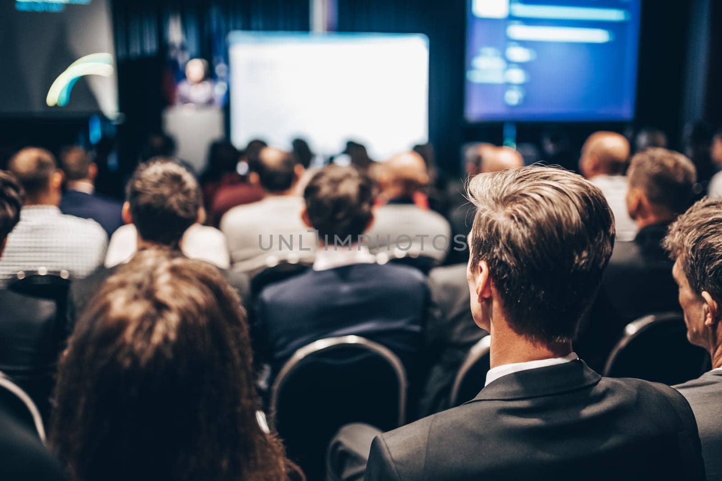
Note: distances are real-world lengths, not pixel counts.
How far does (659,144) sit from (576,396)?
16.9 ft

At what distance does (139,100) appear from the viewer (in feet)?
24.6

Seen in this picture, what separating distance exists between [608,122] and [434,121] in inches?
99.3

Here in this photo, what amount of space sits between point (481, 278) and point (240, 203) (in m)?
3.54

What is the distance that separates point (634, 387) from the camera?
98 centimetres

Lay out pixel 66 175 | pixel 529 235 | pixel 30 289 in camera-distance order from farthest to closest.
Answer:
pixel 66 175, pixel 30 289, pixel 529 235

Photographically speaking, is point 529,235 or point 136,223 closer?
point 529,235

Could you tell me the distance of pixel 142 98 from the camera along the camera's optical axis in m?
7.49

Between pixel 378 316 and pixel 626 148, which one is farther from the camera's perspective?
pixel 626 148

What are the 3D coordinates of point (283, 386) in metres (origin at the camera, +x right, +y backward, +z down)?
(-0.22, -1.72, 0.41)

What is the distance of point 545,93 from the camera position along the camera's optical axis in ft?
26.3

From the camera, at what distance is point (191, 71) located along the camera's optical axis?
6859 millimetres

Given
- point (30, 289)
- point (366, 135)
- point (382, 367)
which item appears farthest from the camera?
point (366, 135)

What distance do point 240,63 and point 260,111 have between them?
0.62 meters

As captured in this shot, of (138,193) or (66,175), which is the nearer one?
(138,193)

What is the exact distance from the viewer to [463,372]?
1745 millimetres

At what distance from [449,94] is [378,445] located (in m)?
8.35

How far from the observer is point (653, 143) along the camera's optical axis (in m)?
5.44

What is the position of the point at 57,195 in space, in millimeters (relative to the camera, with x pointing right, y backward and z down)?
(-1581, -3174, -233)

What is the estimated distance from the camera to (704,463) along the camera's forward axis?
105cm

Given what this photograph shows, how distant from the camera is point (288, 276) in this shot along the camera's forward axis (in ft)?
7.59

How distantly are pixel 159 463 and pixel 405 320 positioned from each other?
124 cm

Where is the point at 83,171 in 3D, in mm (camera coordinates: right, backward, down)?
(-1847, -4059, -457)
